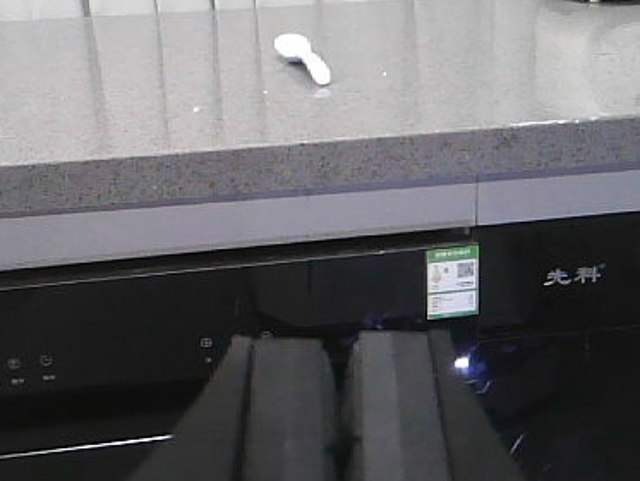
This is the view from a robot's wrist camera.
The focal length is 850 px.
Along the camera's viewing axis, the point at (318,19) is 1.102 meters out.
Along the camera's viewing axis, the point at (537,337) is 0.752 meters out.
Along the camera's viewing axis, the point at (16,279) is 0.677 meters out.
